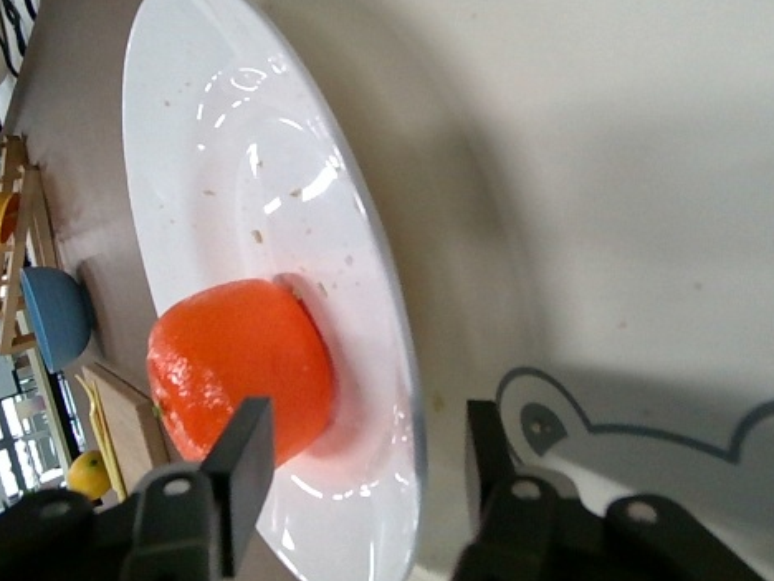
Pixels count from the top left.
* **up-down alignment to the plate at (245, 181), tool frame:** Up by 56 mm
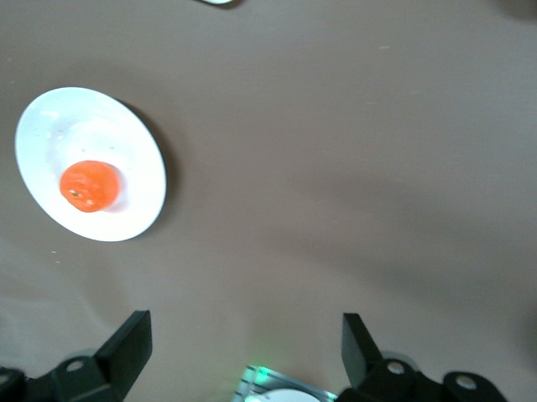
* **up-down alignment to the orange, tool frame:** Up by 50 mm
